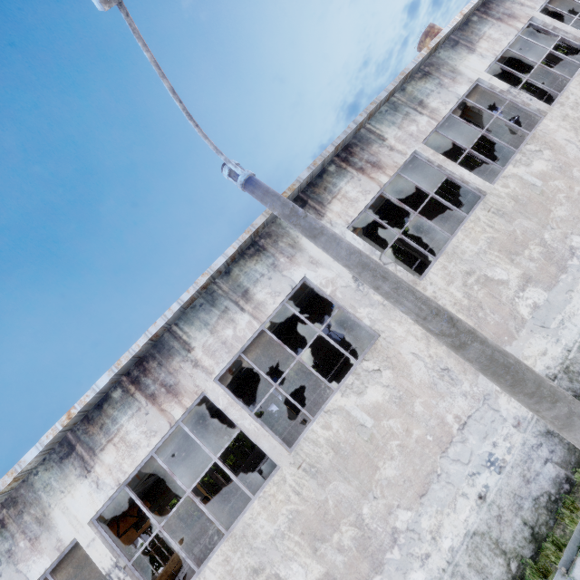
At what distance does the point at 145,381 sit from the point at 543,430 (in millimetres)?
9954

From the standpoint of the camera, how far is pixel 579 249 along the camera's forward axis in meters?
8.37

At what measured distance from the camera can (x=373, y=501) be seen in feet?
21.9

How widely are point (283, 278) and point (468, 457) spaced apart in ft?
20.8

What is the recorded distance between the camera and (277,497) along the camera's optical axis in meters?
6.71

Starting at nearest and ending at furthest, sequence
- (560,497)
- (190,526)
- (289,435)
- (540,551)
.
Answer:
(540,551), (560,497), (289,435), (190,526)

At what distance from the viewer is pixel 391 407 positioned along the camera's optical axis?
285 inches

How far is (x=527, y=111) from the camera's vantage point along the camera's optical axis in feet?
33.3

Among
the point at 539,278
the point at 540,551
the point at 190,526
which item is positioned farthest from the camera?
the point at 190,526

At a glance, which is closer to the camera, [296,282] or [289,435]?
[296,282]

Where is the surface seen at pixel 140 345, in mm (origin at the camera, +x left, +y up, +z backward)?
(3816, -1418, -7379)

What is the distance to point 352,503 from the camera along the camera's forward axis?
21.8 feet

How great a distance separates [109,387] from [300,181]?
25.2 feet

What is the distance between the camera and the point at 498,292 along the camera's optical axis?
8.05 metres

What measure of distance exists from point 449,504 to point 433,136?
13.9 metres

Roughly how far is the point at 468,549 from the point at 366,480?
97.9 inches

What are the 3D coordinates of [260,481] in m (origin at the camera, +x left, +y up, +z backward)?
(2.31, -15.05, -22.77)

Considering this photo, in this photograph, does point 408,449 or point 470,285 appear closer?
point 408,449

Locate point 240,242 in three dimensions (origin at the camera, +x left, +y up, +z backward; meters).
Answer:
(1.39, 1.34, -8.17)

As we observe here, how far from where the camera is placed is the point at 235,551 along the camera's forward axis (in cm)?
643

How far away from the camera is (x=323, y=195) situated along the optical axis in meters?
9.07

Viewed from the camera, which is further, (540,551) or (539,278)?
(539,278)

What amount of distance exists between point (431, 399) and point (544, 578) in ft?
12.4
